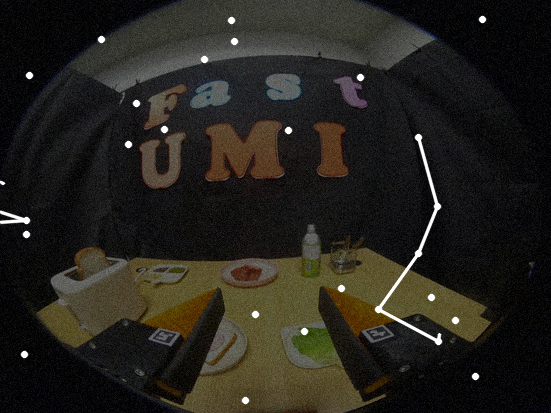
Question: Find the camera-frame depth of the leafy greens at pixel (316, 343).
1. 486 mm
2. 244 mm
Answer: 2. 244 mm

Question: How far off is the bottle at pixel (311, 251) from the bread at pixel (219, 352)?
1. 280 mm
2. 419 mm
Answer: 2. 419 mm

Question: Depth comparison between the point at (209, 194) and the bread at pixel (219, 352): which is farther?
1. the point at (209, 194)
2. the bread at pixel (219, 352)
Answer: 1. the point at (209, 194)

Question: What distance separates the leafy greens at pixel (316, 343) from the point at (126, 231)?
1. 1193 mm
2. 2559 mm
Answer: 1. 1193 mm

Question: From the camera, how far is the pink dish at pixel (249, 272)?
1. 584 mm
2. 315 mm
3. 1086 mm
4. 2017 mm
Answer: 1. 584 mm

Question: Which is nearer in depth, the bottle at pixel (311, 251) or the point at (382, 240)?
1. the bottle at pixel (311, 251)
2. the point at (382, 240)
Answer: 1. the bottle at pixel (311, 251)

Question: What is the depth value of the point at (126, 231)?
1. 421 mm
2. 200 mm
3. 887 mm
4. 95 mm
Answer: 3. 887 mm

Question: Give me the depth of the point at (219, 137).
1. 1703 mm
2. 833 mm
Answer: 2. 833 mm

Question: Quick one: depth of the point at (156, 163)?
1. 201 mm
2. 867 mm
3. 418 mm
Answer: 2. 867 mm

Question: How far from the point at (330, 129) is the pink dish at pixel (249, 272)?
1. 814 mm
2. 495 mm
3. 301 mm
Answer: 1. 814 mm

